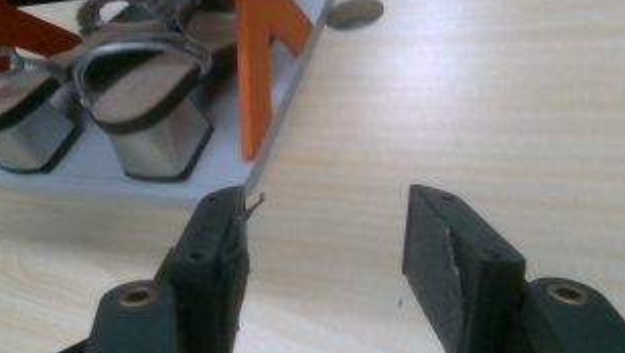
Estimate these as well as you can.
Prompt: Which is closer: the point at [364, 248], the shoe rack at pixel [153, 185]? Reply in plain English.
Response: Weighing the point at [364, 248] against the shoe rack at pixel [153, 185] for camera distance, the nearer is the point at [364, 248].

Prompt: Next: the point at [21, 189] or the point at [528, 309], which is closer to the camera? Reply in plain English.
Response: Looking at the point at [21, 189] and the point at [528, 309], what sits nearer the lens is the point at [528, 309].

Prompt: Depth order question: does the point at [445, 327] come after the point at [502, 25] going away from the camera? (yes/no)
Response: no

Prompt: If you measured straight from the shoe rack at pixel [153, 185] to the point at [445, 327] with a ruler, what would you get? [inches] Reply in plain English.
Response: distance from the shoe rack at pixel [153, 185] to the point at [445, 327] is roughly 9.2 inches

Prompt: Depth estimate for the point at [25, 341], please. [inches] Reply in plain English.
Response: Relative to the camera, the point at [25, 341] sits at a depth of 9.4 inches.

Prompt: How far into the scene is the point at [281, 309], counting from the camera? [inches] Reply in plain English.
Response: The distance from the camera to the point at [281, 309] is 8.6 inches.

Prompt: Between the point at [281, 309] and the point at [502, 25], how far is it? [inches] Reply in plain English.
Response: The distance separating the point at [502, 25] and the point at [281, 309] is roughly 9.6 inches.

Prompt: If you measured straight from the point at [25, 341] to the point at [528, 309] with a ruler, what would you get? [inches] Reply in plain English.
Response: The distance from the point at [25, 341] to the point at [528, 309] is 10.7 inches.

